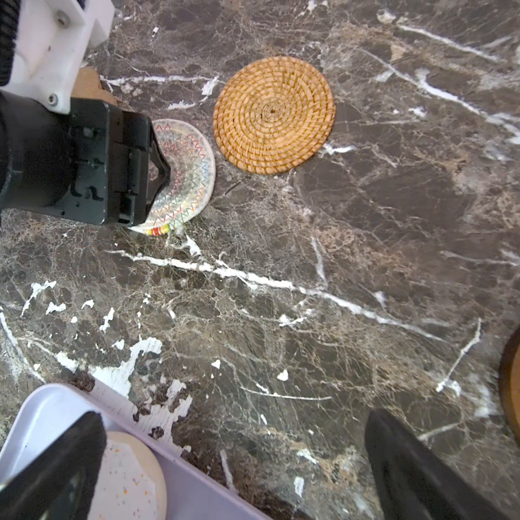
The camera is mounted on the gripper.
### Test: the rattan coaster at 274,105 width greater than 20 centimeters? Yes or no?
no

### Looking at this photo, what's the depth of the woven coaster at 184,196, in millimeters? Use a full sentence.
From the viewpoint of this photo, the woven coaster at 184,196 is 255 millimeters away.

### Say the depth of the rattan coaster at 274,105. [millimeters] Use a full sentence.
The range from the camera to the rattan coaster at 274,105 is 259 millimeters.

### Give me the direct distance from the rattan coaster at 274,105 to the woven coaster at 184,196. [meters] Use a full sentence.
The straight-line distance between the rattan coaster at 274,105 and the woven coaster at 184,196 is 0.109 meters.

